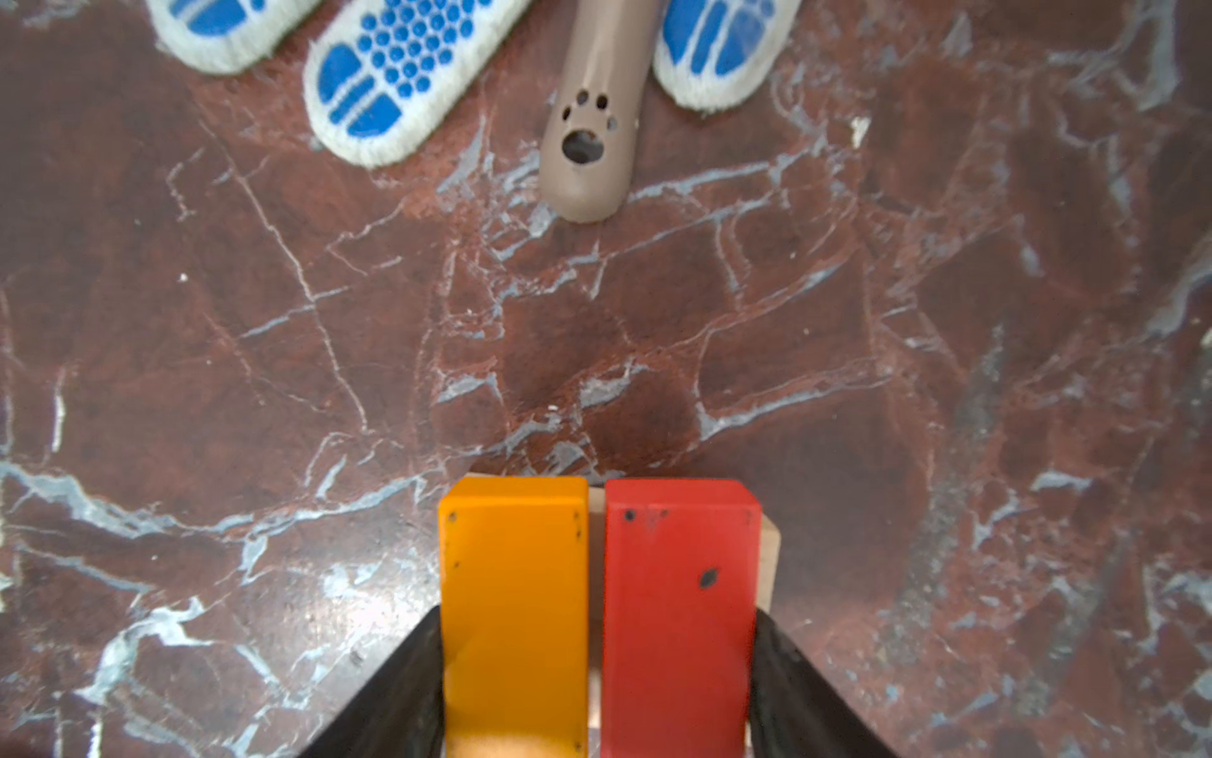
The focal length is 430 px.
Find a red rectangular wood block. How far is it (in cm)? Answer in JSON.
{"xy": [679, 591], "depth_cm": 8.2}
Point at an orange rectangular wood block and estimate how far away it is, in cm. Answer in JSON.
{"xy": [515, 591], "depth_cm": 8.1}
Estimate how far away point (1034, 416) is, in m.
0.109
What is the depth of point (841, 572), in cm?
11.3
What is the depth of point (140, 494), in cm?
11.0
